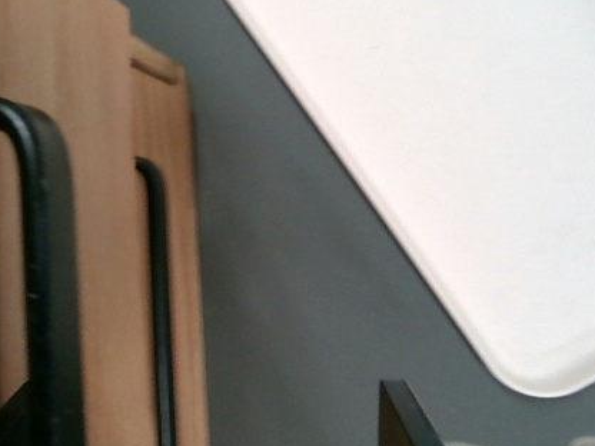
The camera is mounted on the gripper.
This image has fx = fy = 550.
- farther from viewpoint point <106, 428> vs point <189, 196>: point <189, 196>
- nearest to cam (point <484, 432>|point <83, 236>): point <83, 236>
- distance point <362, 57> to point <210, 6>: 12.1 cm
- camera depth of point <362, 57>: 38.1 cm
